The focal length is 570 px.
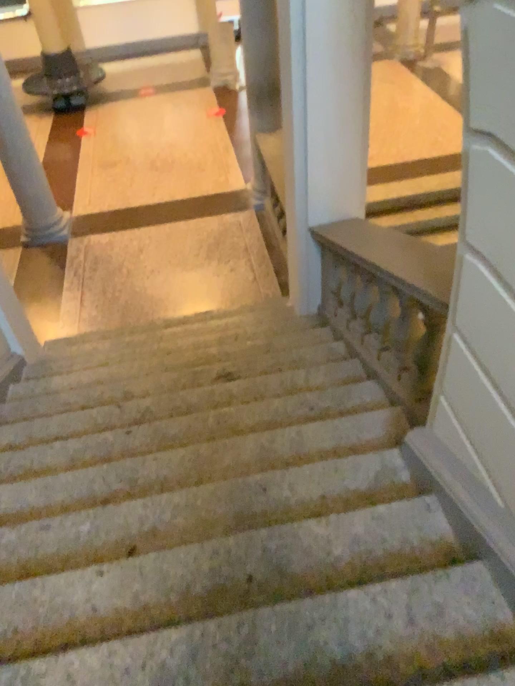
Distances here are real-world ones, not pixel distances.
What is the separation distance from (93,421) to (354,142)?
7.73 ft

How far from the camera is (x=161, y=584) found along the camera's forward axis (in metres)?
1.92

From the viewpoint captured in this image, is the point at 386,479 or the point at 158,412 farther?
the point at 158,412

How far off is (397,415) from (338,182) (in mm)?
1684

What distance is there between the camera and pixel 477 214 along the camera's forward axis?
1506 millimetres

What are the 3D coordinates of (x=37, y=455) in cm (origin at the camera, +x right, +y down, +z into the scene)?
(-116, 64, 301)

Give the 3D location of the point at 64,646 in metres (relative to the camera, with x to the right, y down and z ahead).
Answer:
(-0.61, 0.98, 1.80)

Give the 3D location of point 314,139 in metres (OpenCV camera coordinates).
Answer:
(0.36, -1.22, 3.52)

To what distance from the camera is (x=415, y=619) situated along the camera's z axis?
5.32 feet

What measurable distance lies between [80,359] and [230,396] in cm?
172

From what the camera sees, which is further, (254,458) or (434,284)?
(254,458)

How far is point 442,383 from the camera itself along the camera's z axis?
194 cm

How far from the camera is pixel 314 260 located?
417 centimetres

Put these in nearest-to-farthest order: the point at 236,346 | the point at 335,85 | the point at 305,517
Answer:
the point at 305,517 < the point at 335,85 < the point at 236,346

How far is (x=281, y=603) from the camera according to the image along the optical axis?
5.95 ft

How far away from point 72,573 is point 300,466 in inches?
40.3

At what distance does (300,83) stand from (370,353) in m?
1.66

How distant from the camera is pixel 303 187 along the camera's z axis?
3744 mm

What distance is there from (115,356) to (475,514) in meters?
3.28

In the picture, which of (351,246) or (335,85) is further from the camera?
(335,85)

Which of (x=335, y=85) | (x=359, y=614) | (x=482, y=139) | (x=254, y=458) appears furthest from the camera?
(x=335, y=85)

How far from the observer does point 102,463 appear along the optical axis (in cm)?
281

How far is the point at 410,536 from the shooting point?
77.8 inches
